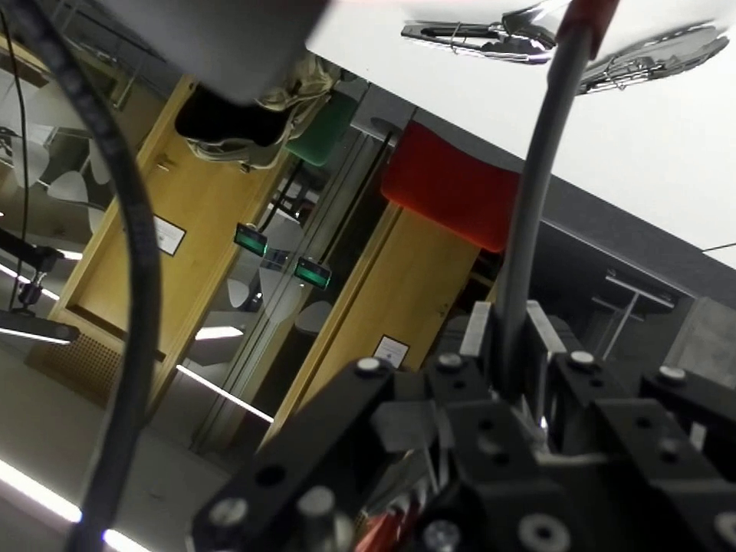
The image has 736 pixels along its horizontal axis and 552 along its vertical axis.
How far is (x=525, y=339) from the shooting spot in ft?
0.509

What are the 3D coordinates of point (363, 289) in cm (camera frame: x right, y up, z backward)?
(-3.2, -10.4, -408.2)

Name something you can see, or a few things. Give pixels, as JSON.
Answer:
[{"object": "brush", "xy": [530, 206]}]

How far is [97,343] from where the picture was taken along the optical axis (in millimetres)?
4260

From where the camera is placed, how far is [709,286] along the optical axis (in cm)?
332.7

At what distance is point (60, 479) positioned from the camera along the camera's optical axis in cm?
327.0

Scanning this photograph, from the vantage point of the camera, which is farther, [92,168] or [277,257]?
[92,168]

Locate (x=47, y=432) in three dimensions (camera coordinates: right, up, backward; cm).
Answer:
(-210.9, -103.4, -363.1)

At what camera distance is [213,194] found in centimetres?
429.0

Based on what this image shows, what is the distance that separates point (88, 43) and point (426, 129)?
4713 mm

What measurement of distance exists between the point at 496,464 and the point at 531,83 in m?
0.627

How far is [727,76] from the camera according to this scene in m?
0.439

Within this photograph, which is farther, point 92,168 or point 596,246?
point 92,168

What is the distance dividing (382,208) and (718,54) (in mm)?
3767

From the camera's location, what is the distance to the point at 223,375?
4.457m

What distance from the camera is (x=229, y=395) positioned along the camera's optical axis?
14.187ft

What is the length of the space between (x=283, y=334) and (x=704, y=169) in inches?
151.72

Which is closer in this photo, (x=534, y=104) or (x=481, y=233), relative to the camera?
(x=534, y=104)
